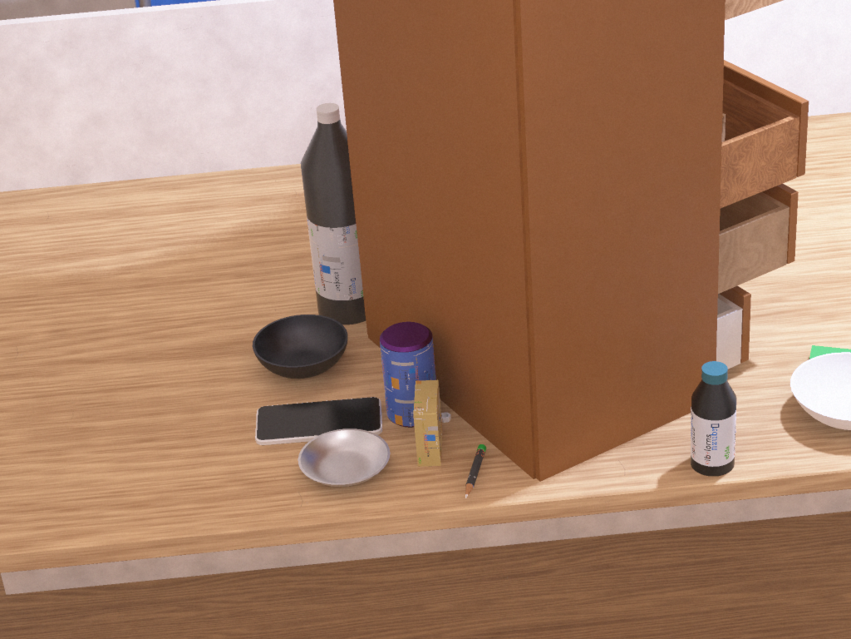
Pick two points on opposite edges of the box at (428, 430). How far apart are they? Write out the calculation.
Real size ~ 10.5 cm
Edge pixels: (424, 380), (431, 465)
Size in pixels = sqrt((431 - 424)**2 + (465 - 380)**2) = 85 px
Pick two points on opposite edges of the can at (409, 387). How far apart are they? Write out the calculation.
Real size ~ 13.4 cm
Edge pixels: (404, 322), (413, 427)
Size in pixels = sqrt((413 - 404)**2 + (427 - 322)**2) = 105 px
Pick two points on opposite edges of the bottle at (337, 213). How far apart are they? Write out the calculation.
Real size ~ 6.8 cm
Edge pixels: (306, 217), (354, 212)
Size in pixels = sqrt((354 - 306)**2 + (217 - 212)**2) = 48 px
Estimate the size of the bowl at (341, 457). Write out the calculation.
Real size ~ 11.2 cm
Edge pixels: (298, 457), (389, 457)
Size in pixels = 389 - 298 = 91 px
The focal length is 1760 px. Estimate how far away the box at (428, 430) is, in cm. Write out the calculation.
Depth = focal length * real size / size in pixels = 1760 * 10.5 / 85 = 217.4 cm
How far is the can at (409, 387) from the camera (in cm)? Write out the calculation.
Depth = focal length * real size / size in pixels = 1760 * 13.4 / 105 = 224.6 cm
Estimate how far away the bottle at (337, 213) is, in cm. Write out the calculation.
Depth = focal length * real size / size in pixels = 1760 * 6.8 / 48 = 249.3 cm
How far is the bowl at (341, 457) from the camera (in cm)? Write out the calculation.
Depth = focal length * real size / size in pixels = 1760 * 11.2 / 91 = 216.6 cm
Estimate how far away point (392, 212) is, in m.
2.206
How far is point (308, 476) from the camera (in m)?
2.123
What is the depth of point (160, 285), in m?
2.565
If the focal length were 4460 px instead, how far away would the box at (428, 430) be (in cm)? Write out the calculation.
Depth = focal length * real size / size in pixels = 4460 * 10.5 / 85 = 550.9 cm
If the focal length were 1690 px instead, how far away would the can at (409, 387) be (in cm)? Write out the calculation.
Depth = focal length * real size / size in pixels = 1690 * 13.4 / 105 = 215.7 cm
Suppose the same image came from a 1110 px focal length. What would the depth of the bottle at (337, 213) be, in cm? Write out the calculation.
Depth = focal length * real size / size in pixels = 1110 * 6.8 / 48 = 157.2 cm
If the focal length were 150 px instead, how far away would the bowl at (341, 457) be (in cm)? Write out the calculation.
Depth = focal length * real size / size in pixels = 150 * 11.2 / 91 = 18.5 cm
